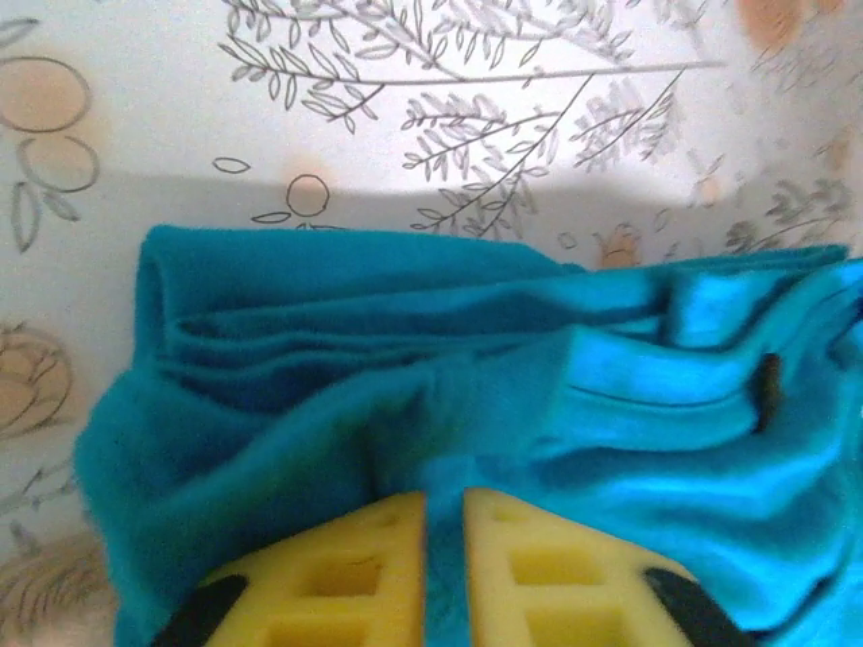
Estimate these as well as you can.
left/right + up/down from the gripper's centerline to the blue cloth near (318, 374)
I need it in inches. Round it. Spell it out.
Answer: one inch to the left; one inch up
